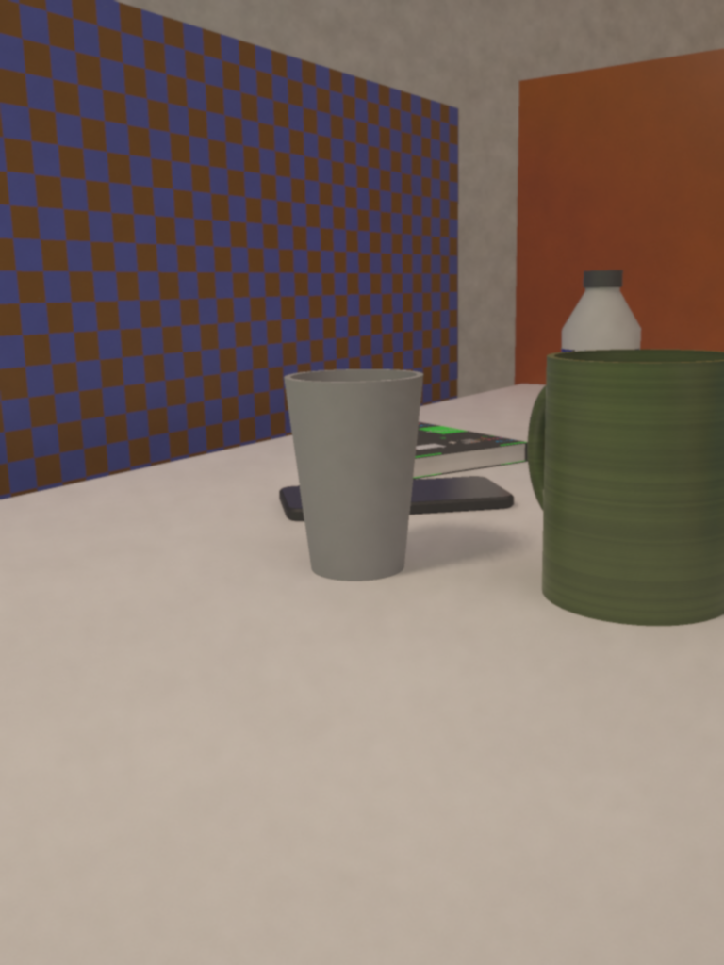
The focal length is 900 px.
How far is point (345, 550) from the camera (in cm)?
43.1
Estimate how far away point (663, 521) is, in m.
0.361
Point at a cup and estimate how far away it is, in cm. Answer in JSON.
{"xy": [355, 466], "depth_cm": 41.8}
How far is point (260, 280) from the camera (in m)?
0.995
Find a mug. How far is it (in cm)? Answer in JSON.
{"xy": [632, 484], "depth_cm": 36.1}
